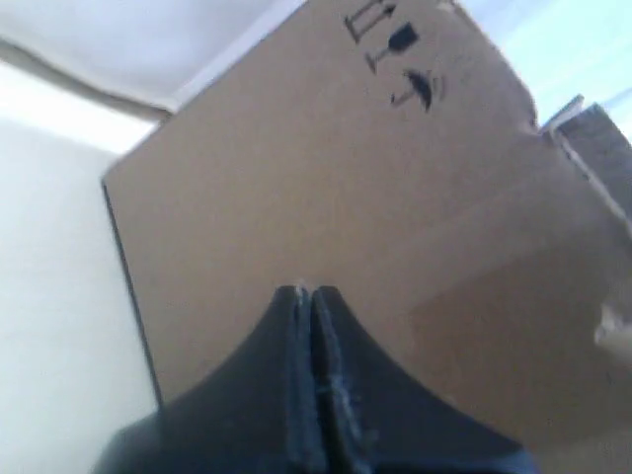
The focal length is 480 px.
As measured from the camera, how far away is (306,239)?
188 mm

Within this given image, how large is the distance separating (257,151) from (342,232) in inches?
2.04

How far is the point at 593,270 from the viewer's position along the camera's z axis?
14.4 centimetres

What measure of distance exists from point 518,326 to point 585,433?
0.109 ft

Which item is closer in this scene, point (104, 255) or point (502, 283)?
point (502, 283)

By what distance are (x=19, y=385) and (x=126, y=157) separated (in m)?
0.112

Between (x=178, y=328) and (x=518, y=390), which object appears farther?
(x=178, y=328)

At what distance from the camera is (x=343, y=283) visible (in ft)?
0.587

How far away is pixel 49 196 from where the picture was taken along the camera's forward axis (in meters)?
0.236

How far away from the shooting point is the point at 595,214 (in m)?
0.145

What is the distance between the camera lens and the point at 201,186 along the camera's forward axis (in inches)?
8.48

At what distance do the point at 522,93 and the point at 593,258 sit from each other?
0.055 m

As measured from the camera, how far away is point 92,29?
0.914ft

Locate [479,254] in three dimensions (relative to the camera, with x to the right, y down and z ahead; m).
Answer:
(0.054, 0.013, 0.158)

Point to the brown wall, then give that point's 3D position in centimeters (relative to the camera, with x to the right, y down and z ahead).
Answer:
(326,168), at (0.5, -1.8, 18.6)

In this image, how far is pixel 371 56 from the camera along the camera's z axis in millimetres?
182

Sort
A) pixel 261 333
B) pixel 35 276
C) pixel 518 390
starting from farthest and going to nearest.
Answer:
pixel 35 276 → pixel 518 390 → pixel 261 333

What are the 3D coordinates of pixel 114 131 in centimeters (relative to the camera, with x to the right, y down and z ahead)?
(-12.3, -5.1, 30.1)
